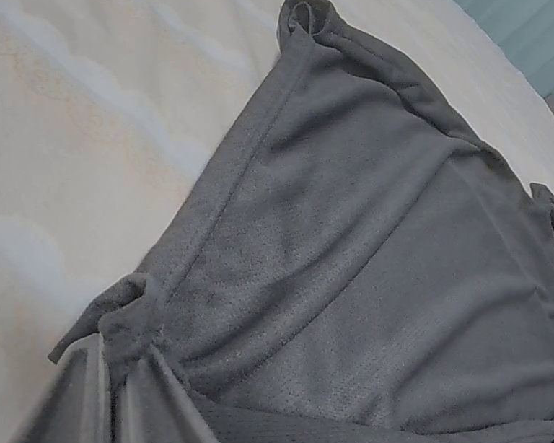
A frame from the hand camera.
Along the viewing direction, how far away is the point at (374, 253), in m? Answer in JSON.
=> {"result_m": 0.196}
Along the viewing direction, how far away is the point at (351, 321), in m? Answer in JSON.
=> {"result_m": 0.165}
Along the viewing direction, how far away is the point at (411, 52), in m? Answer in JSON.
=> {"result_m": 0.417}
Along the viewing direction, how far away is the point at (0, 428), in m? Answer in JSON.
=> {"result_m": 0.077}
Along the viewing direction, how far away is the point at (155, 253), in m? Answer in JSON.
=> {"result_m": 0.124}
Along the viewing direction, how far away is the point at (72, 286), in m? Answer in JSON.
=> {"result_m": 0.103}
